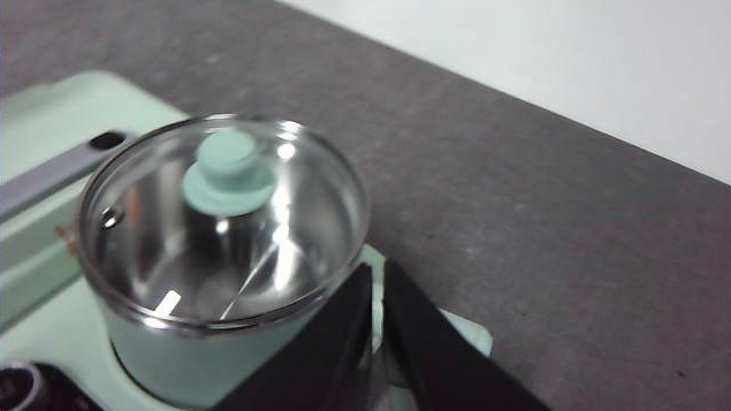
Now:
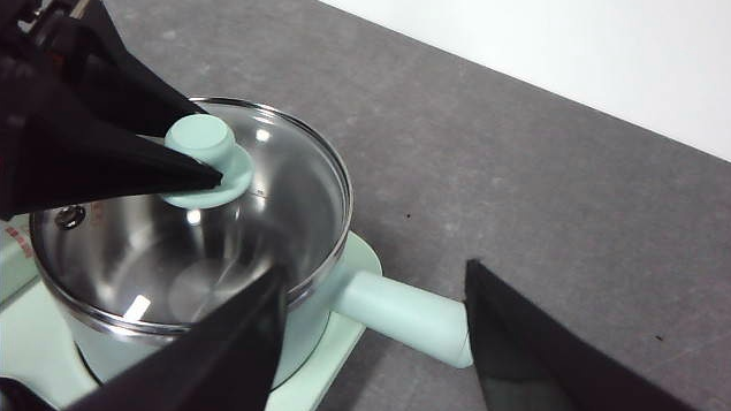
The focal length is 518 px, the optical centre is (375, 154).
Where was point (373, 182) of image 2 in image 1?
[397, 204]
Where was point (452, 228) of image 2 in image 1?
[474, 252]
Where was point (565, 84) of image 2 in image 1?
[593, 116]
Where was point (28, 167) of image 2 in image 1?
moved
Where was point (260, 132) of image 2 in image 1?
[284, 148]
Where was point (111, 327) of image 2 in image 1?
[144, 319]
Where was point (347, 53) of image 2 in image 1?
[377, 80]
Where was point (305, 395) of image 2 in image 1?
hidden
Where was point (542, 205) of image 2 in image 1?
[565, 234]
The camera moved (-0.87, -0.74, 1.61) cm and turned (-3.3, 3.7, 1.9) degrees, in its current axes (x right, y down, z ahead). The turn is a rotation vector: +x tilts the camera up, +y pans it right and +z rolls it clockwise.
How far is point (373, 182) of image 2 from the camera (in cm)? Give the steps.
Same point in image 1: (397, 204)
Lens distortion: small
With the camera's turn undone = (397, 204) rotated by (3.3, -3.7, -1.9) degrees = (365, 174)
Parallax in x = 365 - 373 = -8 px, too small to triangulate
Estimated depth: about 51.0 cm
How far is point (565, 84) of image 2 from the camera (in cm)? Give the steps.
Same point in image 1: (593, 116)
Lens distortion: small
With the camera's turn undone = (593, 116) rotated by (3.3, -3.7, -1.9) degrees = (554, 81)
Parallax in x = 554 - 565 = -11 px
Pixels from centre = 554 - 375 = 179 px
Depth = (focal length * move right - pixels from centre * move ahead) / parallax = (518 * (-0.87) - 179 * 1.61) / (-11) = (-450.66 - 288.19) / (-11) = -738.85 / (-11) = 67.2 cm
